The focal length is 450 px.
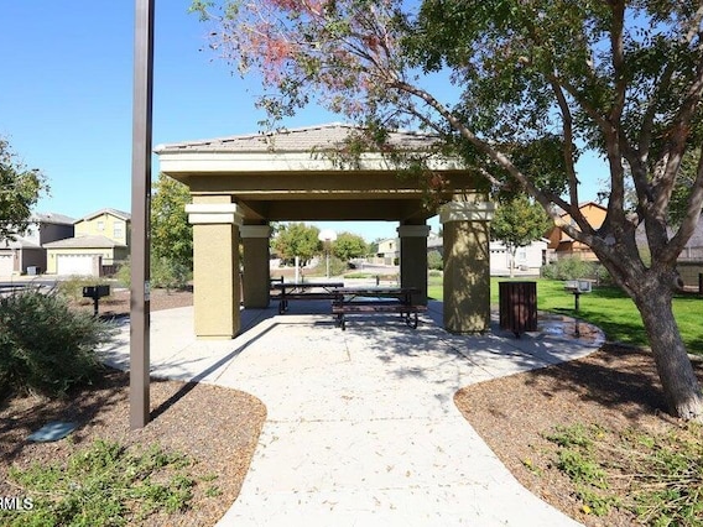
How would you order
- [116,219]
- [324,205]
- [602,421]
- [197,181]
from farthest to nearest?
[116,219] > [324,205] > [197,181] > [602,421]

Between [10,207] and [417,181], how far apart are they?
7445mm

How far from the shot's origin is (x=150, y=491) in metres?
3.30

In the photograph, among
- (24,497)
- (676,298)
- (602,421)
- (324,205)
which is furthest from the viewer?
(676,298)

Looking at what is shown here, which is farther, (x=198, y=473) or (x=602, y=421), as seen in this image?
(x=602, y=421)

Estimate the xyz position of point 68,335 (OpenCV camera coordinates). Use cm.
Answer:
(-371, 95, 582)

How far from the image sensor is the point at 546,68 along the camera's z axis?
5.02 m

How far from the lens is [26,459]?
391 centimetres

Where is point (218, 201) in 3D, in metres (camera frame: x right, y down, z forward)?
(-2.81, -1.32, 9.45)

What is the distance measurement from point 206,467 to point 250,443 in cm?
56

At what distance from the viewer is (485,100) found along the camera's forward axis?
6354 millimetres

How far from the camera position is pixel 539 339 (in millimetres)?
9334

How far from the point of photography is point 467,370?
22.4ft

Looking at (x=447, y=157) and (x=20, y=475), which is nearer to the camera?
(x=20, y=475)

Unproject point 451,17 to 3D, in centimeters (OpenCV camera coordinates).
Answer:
(113, -279, 515)

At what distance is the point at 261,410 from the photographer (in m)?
5.23

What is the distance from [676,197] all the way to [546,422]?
1480cm

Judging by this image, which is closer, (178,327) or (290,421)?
(290,421)

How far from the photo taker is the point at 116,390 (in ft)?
19.2

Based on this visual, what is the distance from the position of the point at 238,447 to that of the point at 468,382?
329 centimetres

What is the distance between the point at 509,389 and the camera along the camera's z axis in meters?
5.88

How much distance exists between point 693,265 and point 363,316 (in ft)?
65.9

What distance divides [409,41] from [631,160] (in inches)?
124
